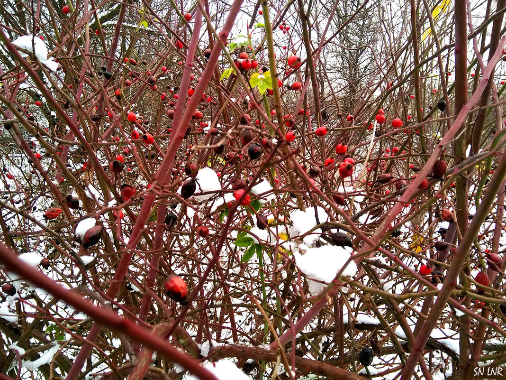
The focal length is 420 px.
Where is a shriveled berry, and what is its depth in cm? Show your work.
Position in the image: (176, 288)
Edge pixels: (168, 276), (184, 301)
Span in pixels = sqrt((184 - 168)^2 + (301 - 276)^2) = 30 px
True span ≈ 1.7 cm
Distance = focal length * true span / span in pixels = 420 * 1.7 / 30 = 23.8 cm
